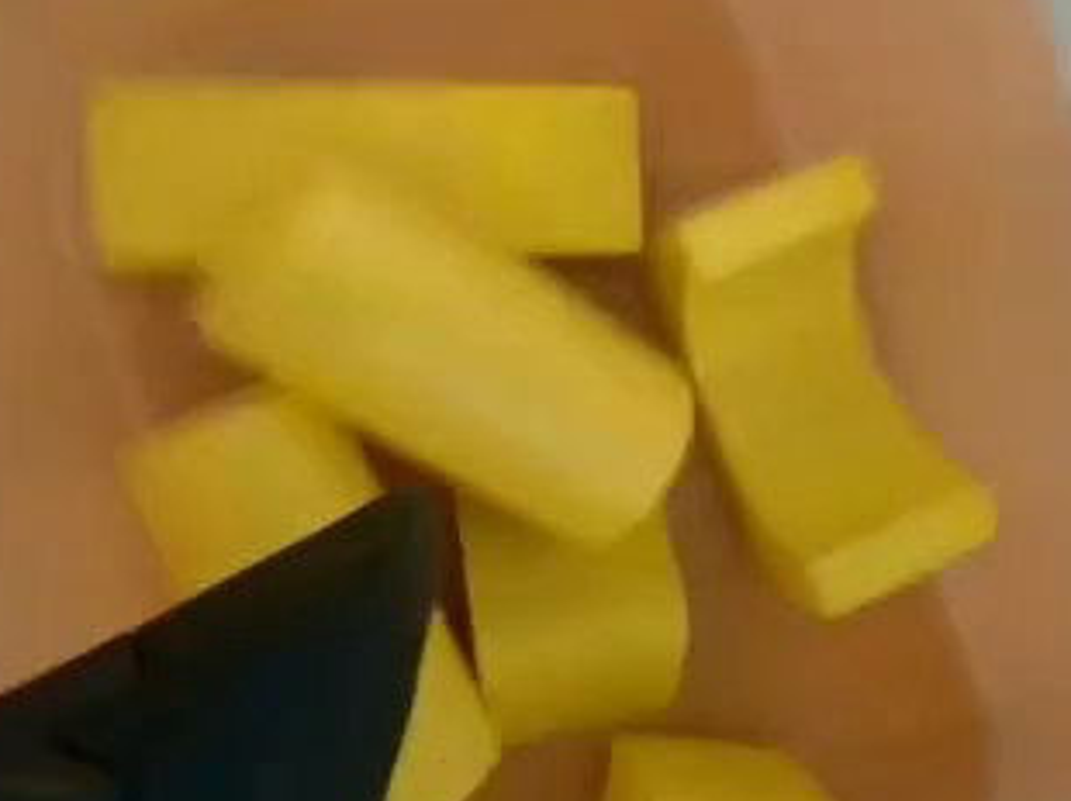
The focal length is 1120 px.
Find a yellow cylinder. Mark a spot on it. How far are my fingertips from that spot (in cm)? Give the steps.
Where the fingertips would meet: pixel (781, 542), depth: about 11.0 cm
Yellow cylinder: pixel (378, 312), depth: about 13.6 cm
Forward = object depth - fingertip depth = 13.6 - 11.0 = 2.6 cm
Right of the fingertips: about -4.7 cm
Down from the fingertips: about -2.3 cm
Distance = sqrt(forward^2 + right^2 + down^2) = sqrt(2.6^2 + (-4.7)^2 + (-2.3)^2) = 5.8 cm
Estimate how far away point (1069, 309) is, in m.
0.202
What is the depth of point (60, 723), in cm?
6.3
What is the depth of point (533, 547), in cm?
15.6
